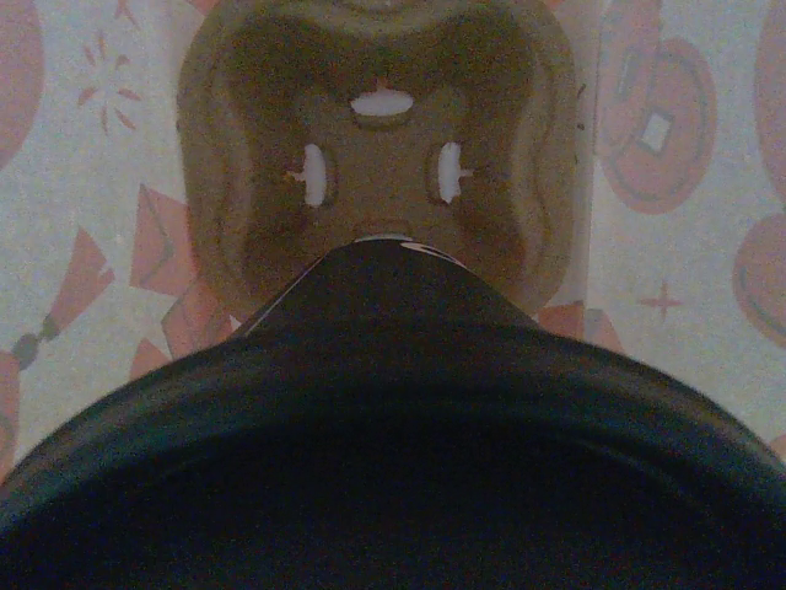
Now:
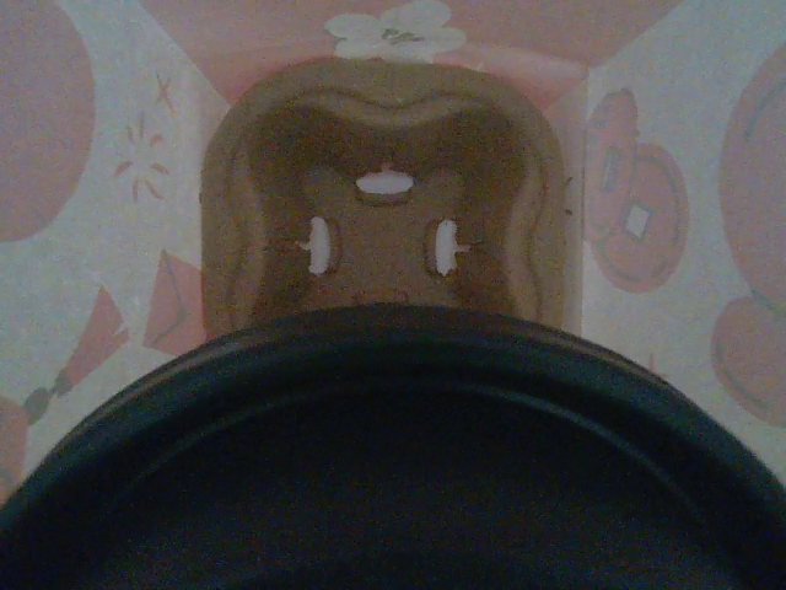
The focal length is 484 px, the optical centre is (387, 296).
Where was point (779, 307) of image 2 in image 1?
out of view
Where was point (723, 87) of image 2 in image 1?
out of view
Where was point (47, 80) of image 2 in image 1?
out of view
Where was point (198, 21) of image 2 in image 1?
out of view
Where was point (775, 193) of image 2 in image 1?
out of view
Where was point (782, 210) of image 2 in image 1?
out of view
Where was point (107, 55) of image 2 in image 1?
out of view
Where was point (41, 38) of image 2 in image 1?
out of view
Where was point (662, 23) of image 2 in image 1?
out of view
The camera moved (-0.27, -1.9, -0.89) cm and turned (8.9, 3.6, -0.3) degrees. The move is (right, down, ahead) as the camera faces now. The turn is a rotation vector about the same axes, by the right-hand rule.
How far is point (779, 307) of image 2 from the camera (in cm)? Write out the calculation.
In image 1: out of view, so can't triangulate
Depth by eye ≈ 19.6 cm
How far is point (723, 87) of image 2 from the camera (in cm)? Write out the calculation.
In image 1: out of view, so can't triangulate
Depth by eye ≈ 18.8 cm
